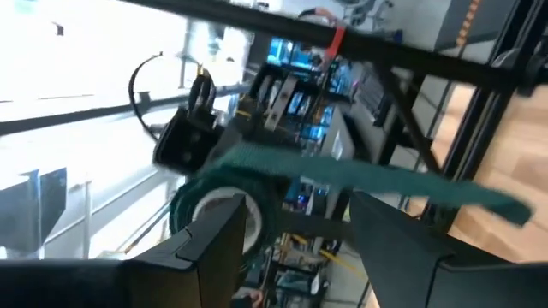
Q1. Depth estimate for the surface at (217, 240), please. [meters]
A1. 0.067 meters or so.

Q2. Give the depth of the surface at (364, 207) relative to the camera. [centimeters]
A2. Roughly 9.7 centimeters.

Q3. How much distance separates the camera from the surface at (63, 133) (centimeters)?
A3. 148.2 centimeters or so.

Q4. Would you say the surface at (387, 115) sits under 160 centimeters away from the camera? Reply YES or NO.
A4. YES

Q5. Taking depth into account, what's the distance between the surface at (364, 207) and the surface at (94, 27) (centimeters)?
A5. That's roughly 315.8 centimeters.

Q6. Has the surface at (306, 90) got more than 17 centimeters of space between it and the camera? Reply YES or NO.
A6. YES

